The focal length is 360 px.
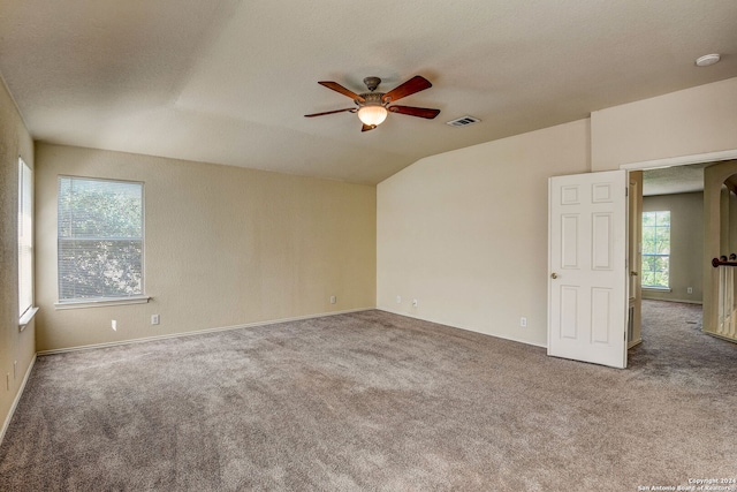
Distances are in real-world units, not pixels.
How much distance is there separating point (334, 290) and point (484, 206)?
2946 millimetres

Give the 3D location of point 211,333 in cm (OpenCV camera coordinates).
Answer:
(-221, 123, 512)

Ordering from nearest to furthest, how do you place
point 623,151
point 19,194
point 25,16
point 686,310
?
point 25,16 → point 19,194 → point 623,151 → point 686,310

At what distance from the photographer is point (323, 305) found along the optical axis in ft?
20.9

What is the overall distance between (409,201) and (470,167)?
4.37 ft

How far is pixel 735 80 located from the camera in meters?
3.16

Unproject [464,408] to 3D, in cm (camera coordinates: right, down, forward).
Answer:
(75, 126, 283)

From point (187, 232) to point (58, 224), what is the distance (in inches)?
53.4

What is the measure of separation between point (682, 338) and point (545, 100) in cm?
386

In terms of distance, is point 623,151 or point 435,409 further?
point 623,151

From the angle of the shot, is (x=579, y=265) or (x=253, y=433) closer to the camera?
(x=253, y=433)

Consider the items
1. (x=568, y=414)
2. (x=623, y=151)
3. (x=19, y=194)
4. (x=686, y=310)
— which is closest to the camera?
(x=568, y=414)

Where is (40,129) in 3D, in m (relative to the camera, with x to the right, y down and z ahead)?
(-3.35, -1.19, 3.73)

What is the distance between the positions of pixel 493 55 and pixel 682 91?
2.08 meters

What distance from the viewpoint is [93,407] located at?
2.85m

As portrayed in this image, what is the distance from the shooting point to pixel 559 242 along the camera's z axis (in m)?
4.11

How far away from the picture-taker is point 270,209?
576 cm

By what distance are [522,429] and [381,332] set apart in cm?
289

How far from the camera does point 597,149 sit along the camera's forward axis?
400 centimetres

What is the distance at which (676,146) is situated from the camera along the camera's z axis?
3.46m

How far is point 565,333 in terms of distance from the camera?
4043mm

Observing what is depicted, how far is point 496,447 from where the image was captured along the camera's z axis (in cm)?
229

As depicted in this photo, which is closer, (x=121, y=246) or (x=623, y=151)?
(x=623, y=151)
